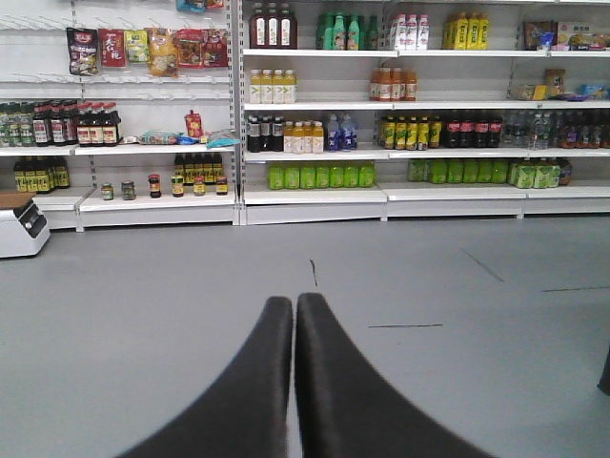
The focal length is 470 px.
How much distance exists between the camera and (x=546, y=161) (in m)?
3.03

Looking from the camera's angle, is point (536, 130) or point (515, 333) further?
point (536, 130)

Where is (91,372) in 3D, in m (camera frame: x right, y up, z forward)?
(-0.652, -0.521, 1.521)

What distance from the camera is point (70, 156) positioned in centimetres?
293.2

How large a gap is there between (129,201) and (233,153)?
0.71 m

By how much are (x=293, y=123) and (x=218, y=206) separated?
0.66 m

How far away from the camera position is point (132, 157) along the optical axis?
2986 mm

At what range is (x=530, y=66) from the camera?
3062mm

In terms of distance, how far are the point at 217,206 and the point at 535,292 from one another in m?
1.69

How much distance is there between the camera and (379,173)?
10.502ft

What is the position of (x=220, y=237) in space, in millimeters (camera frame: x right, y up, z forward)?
(-419, -154, 2631)

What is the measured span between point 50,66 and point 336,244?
1.96 meters

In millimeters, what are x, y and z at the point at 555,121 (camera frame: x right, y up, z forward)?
(1663, 565, 3054)

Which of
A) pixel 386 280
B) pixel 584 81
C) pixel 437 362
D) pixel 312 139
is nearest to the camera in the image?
pixel 437 362

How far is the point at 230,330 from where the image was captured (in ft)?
5.77

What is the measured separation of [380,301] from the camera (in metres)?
1.97

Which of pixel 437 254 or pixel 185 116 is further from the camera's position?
pixel 185 116

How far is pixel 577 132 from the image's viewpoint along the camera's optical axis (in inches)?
117.00

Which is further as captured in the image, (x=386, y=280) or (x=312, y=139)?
(x=312, y=139)

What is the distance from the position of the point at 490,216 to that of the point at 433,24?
4.098 feet

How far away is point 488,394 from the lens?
145.3 cm

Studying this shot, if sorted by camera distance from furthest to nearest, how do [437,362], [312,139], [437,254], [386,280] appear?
[312,139], [437,254], [386,280], [437,362]

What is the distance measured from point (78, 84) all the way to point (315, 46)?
143.2 cm
